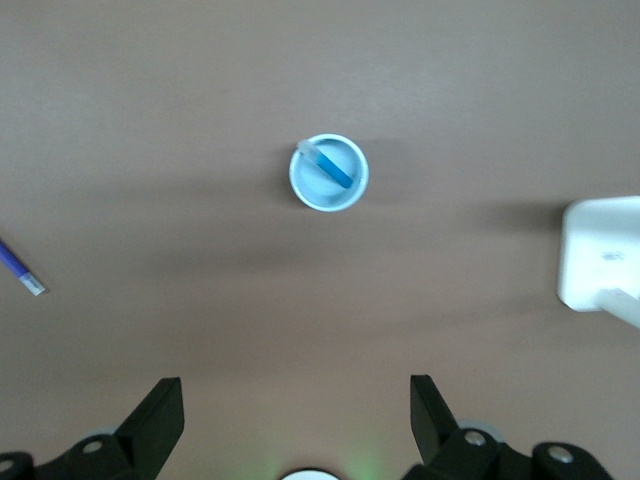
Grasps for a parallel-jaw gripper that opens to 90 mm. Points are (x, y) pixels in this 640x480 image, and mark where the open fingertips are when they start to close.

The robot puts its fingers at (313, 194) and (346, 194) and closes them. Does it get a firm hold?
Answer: No

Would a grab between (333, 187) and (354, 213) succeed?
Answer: Yes

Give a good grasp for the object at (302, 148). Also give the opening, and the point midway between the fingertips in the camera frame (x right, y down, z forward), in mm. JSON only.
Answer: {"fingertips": [[346, 130], [359, 201]], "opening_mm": 88, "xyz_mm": [38, -92, 477]}

